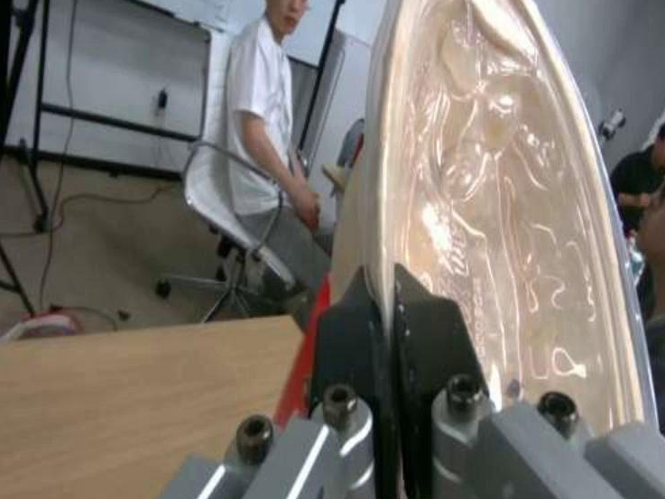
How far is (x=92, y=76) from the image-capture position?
2275mm

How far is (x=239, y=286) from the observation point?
1.991m

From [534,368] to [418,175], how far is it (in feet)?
0.307

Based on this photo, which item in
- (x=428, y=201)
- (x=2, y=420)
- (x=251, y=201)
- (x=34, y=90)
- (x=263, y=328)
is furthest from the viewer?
(x=34, y=90)

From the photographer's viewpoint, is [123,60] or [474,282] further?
[123,60]

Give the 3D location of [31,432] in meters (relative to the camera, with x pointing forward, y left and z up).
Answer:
(0.453, 0.310, -0.141)

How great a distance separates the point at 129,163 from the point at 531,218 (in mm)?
2685

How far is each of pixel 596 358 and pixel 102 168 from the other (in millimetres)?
2697

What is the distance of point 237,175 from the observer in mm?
1704

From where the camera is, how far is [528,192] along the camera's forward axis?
21.4 centimetres

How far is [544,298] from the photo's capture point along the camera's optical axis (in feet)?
0.696

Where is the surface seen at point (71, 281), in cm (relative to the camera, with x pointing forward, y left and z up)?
(180.4, 106.2, -9.7)

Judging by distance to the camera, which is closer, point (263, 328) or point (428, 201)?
point (428, 201)

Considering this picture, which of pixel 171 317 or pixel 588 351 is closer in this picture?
pixel 588 351

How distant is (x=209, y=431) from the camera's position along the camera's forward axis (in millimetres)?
549

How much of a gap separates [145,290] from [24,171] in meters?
0.833

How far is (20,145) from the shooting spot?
2179 mm

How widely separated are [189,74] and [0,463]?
235.9cm

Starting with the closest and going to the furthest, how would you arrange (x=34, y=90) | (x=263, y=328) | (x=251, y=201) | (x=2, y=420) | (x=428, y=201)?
(x=428, y=201)
(x=2, y=420)
(x=263, y=328)
(x=251, y=201)
(x=34, y=90)

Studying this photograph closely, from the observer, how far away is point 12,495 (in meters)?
0.402

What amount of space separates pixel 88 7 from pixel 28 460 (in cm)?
218.0

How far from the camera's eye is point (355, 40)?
2914 mm

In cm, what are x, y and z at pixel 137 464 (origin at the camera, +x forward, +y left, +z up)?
(47.6, 21.1, -17.5)
